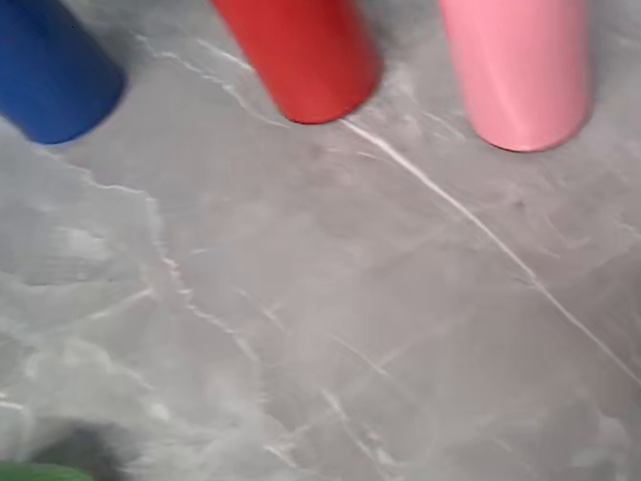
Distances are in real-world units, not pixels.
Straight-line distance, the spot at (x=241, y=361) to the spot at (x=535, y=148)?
approx. 0.162 m
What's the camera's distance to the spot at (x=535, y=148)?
approx. 0.295 m
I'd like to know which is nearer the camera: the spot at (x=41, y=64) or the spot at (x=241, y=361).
the spot at (x=241, y=361)
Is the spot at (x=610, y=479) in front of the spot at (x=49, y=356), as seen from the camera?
yes
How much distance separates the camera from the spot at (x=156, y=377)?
approx. 0.319 m
